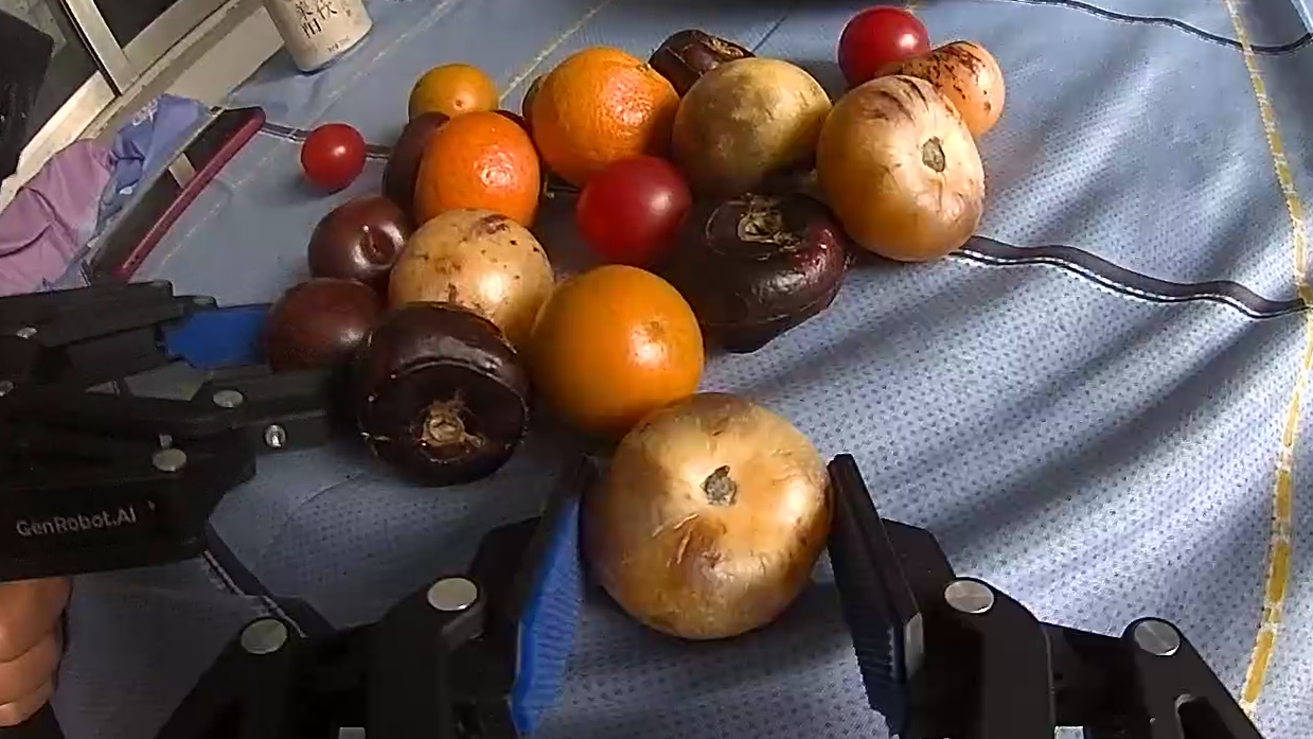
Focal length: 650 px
If the photo is revealed on screen with an upward wipe, which of the brown round fruit @ 709,510 or the small red fruit @ 333,156 shows up first?
(1) the brown round fruit (2) the small red fruit
-> (1) the brown round fruit
Suppose the small red fruit @ 333,156 and the brown round fruit @ 709,510 were aligned directly in front of the lens, one behind the other. Which would be hidden, the brown round fruit @ 709,510 or the small red fruit @ 333,156?
(1) the small red fruit (2) the brown round fruit
-> (1) the small red fruit
Because of the small red fruit @ 333,156, which side of the frame is the safe lane, left or right?
(1) right (2) left
-> (1) right
